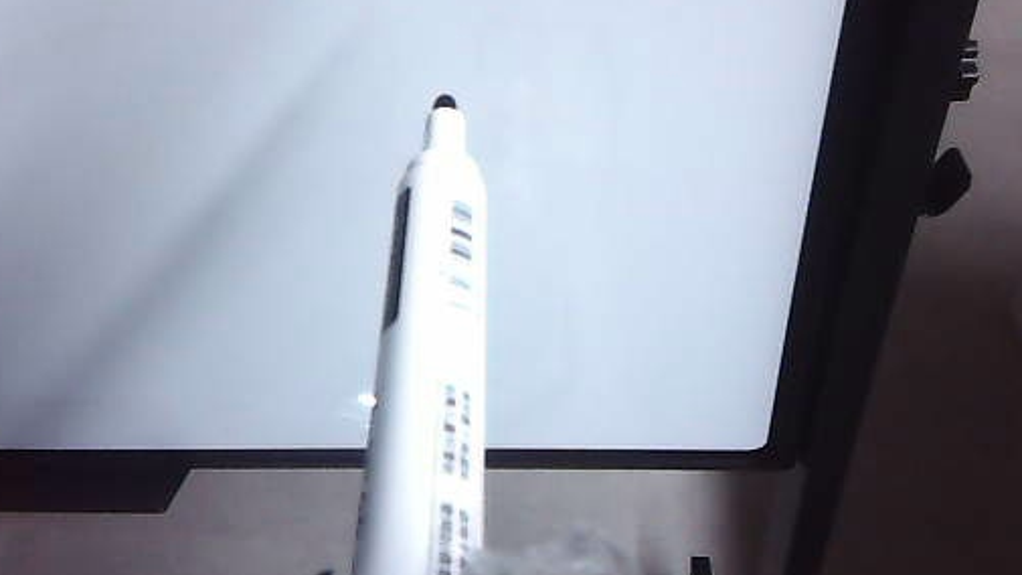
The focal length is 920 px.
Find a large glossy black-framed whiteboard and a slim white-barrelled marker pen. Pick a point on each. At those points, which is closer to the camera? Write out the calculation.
Large glossy black-framed whiteboard: pixel (245, 49), depth ≈ 33.9 cm
Slim white-barrelled marker pen: pixel (434, 395), depth ≈ 11.4 cm
Compare the depths: 11.4 < 33.9
Answer: slim white-barrelled marker pen
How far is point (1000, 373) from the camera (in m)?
1.335
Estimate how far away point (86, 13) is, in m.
0.333
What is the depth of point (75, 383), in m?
0.481
